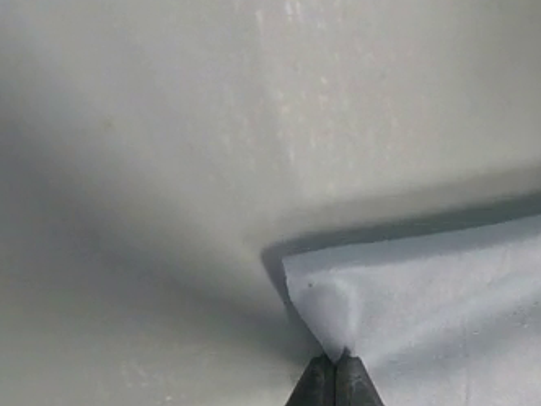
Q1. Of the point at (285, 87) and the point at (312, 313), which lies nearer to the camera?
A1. the point at (285, 87)

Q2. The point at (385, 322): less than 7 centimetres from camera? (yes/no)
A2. no

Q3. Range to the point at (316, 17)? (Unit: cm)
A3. approximately 11.5 centimetres

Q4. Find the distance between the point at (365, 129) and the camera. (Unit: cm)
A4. approximately 12.8 centimetres

